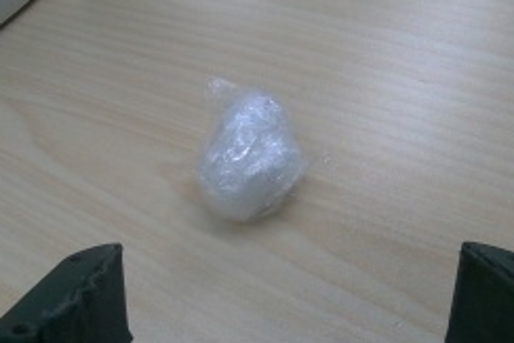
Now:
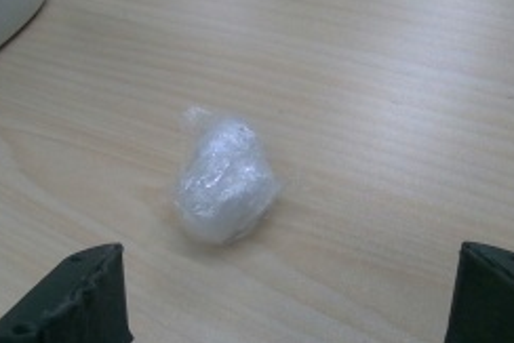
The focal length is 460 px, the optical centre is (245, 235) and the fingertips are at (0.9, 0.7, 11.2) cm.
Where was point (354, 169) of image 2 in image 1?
[382, 147]
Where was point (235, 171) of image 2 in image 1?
[262, 145]
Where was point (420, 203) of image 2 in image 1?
[449, 182]
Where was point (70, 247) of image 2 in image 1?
[87, 223]
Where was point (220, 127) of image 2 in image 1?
[245, 100]
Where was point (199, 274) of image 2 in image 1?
[222, 252]
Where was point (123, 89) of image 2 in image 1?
[140, 62]
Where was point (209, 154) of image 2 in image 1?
[234, 127]
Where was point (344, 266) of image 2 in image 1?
[373, 246]
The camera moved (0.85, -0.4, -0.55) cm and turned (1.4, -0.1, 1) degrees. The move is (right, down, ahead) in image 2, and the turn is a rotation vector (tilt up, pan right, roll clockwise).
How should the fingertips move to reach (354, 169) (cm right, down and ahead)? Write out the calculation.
Same point in image 1: (382, 147)
Lens distortion: small
Corrected for the turn = (382, 147) rotated by (-1.4, 0.1, -1) degrees = (381, 156)
Shift in x = 381 - 354 = 27 px
Pixels from centre = 381 - 245 = 136 px
Depth = (focal length * move right - pixels from centre * move ahead) / shift = (460 * 0.85 - 136 * (-0.55)) / 27 = (391 - (-74.8)) / 27 = 465.8 / 27 = 17.3 cm
Right of the camera = (x - centre x) * depth / focal length = (354 - 245) * 17.3 / 460 = 4.1 cm
Down from the camera = (y - centre y) * depth / focal length = (169 - 235) * 17.3 / 460 = -2.5 cm
From the fingertips = (right, down, depth) - fingertips = (4.1, -2.5, 17.3) - (0.9, 0.7, 11.2) = (3.2, -3.2, 6.1) cm
Would the fingertips close on that exact spot? no
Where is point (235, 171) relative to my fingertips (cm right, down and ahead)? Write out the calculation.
Same point in image 1: (262, 145)
Lens distortion: small
Corrected for the turn = (262, 145) rotated by (-1.4, 0.1, -1) degrees = (261, 156)
Shift in x = 261 - 235 = 26 px
Pixels from centre = 261 - 245 = 16 px
Depth = (focal length * move right - pixels from centre * move ahead) / shift = (460 * 0.85 - 16 * (-0.55)) / 26 = (391 - (-8.8)) / 26 = 399.8 / 26 = 15.4 cm
Right of the camera = (x - centre x) * depth / focal length = (235 - 245) * 15.4 / 460 = -0.3 cm
Down from the camera = (y - centre y) * depth / focal length = (171 - 235) * 15.4 / 460 = -2.1 cm
From the fingertips = (right, down, depth) - fingertips = (-0.3, -2.1, 15.4) - (0.9, 0.7, 11.2) = (-1.2, -2.8, 4.2) cm
Would the fingertips close on that exact spot? no
